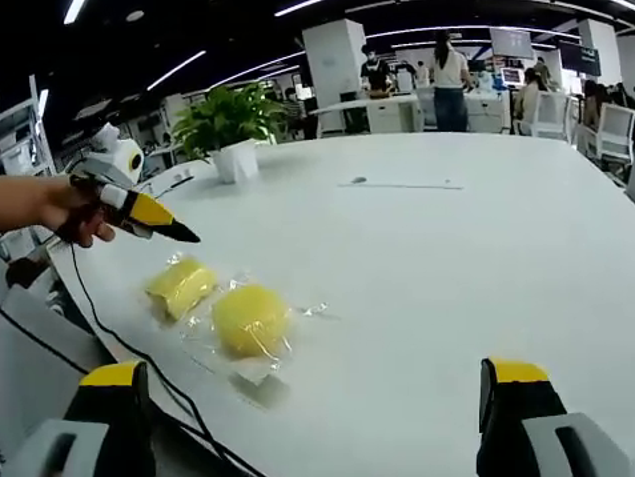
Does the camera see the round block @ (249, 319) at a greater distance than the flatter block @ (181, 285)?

No

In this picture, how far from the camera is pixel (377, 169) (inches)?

28.0 in

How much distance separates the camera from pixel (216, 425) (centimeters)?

20.3 cm

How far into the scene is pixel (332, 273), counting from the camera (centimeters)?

37.2 cm

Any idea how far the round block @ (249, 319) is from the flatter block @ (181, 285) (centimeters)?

15.2 cm

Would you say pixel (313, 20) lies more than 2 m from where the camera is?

Yes

